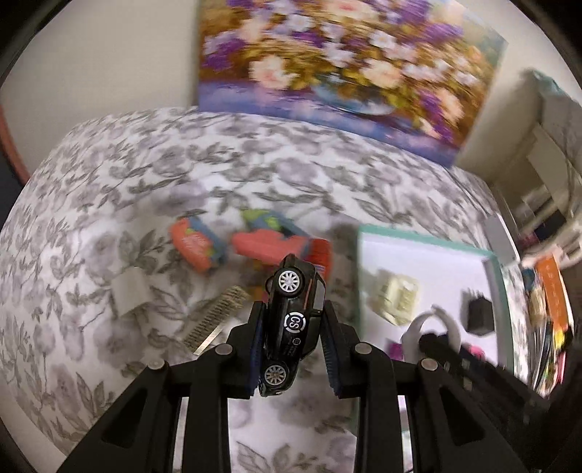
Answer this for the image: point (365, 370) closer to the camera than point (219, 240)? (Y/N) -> Y
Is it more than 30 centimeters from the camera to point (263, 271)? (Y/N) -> N
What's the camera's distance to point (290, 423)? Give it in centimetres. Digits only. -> 16.7
